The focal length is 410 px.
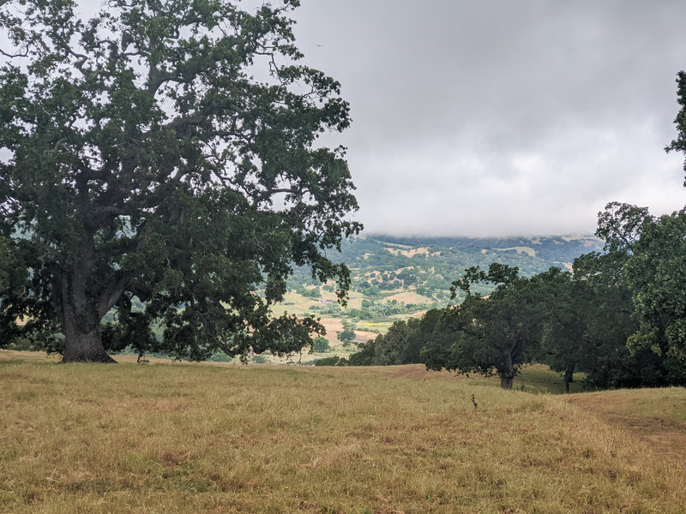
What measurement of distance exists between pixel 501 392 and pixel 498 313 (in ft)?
51.8

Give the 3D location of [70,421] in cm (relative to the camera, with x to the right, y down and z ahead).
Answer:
(-692, 419, 1053)

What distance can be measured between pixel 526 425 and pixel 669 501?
5.01 m

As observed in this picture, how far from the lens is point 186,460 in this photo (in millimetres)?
8320

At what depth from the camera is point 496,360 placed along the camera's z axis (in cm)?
3644

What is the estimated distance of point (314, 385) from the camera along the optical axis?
798 inches

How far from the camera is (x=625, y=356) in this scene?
35.2 meters

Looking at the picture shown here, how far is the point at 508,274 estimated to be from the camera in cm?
3728

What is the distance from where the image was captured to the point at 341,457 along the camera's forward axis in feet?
28.3

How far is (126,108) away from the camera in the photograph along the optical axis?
72.3ft

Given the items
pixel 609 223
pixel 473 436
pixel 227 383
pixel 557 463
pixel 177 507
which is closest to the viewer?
pixel 177 507

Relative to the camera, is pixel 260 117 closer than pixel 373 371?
Yes

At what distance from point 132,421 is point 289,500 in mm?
6172

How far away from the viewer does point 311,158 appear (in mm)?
25719

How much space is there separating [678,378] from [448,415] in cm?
3153

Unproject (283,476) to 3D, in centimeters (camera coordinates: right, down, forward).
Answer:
(-109, 403, 760)

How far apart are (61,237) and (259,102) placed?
44.7 feet

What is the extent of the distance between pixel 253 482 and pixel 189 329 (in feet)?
69.5

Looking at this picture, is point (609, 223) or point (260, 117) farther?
point (609, 223)

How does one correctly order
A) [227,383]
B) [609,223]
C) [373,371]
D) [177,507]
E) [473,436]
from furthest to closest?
[373,371]
[609,223]
[227,383]
[473,436]
[177,507]

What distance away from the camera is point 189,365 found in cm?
2767

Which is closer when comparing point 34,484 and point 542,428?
point 34,484

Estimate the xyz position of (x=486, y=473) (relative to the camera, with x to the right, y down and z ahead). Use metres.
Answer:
(2.83, 4.27, 8.17)
